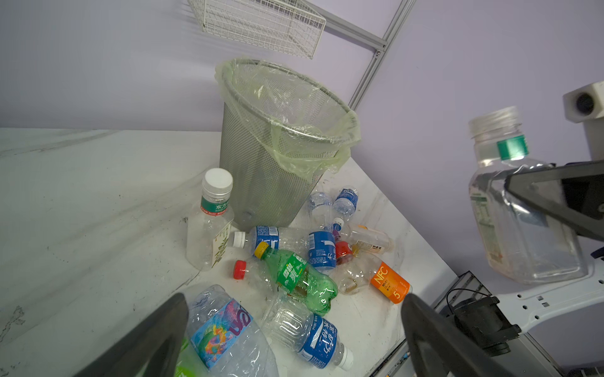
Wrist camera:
Does a tool sliding straight from the white cap @ (504, 118) to the green bottle @ (309, 286) move toward the image's right edge? Answer: no
Suppose the white cap @ (504, 118) gets towed away from the green bottle @ (309, 286). Which side of the white cap @ (504, 118) is at the back, right or left? Answer: left
Which of the green bottle @ (309, 286) or the white cap @ (504, 118) could a straight wire from the camera reach only using the longer length? Answer: the green bottle
